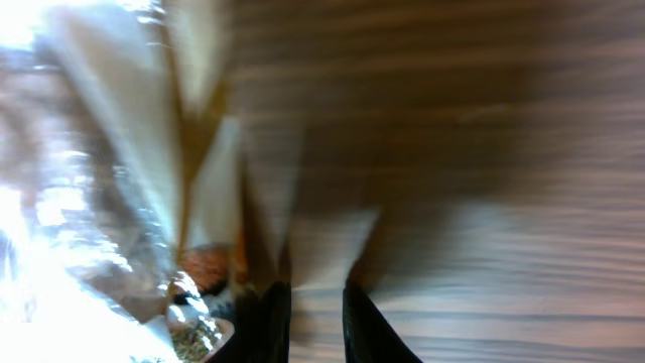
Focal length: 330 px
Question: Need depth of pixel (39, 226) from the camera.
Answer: approx. 100 millimeters

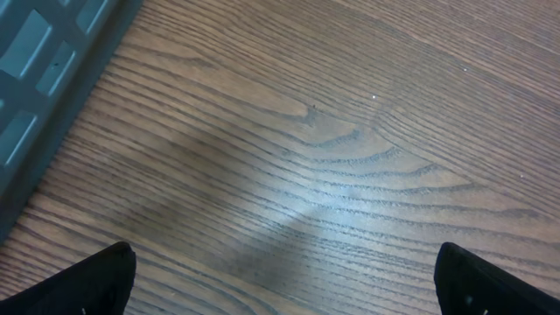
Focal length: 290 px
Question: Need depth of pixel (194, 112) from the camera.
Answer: approx. 190 millimeters

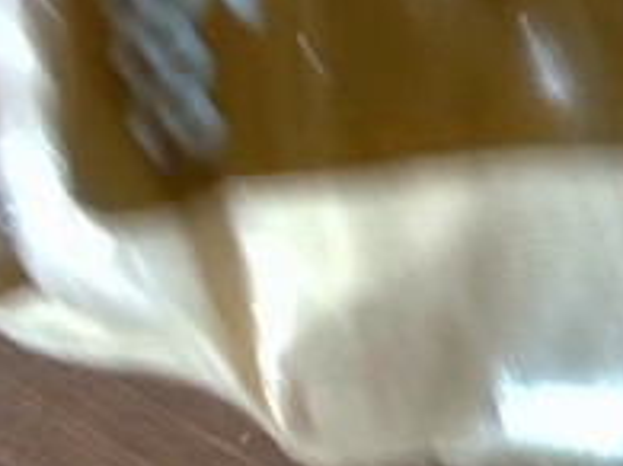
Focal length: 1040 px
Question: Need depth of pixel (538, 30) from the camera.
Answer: approx. 117 millimeters

